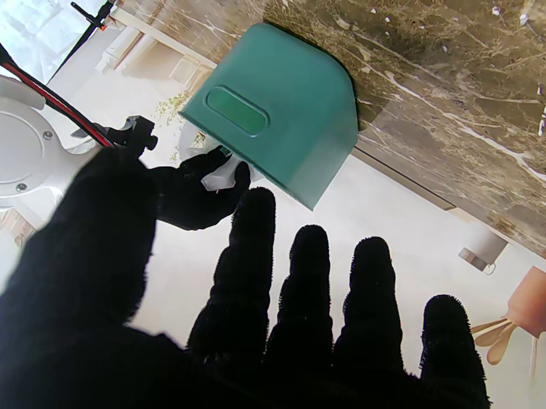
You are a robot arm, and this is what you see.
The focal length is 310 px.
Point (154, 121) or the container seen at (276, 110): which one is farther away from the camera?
point (154, 121)
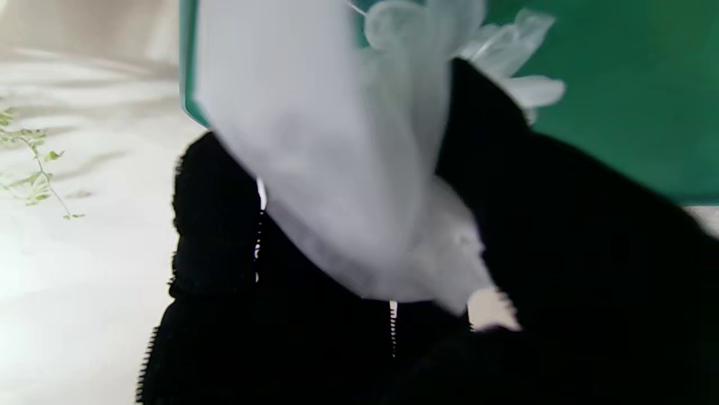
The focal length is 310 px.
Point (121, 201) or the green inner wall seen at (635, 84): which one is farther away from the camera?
point (121, 201)
